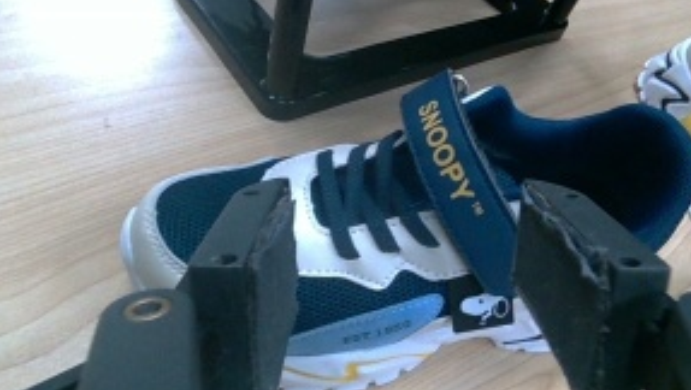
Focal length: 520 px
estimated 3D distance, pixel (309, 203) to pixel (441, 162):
49 mm
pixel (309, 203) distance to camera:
186 mm
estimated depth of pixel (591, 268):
79 mm
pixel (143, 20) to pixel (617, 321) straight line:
307 mm
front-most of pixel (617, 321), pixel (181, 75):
pixel (617, 321)
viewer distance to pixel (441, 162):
170 mm
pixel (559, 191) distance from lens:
102 mm
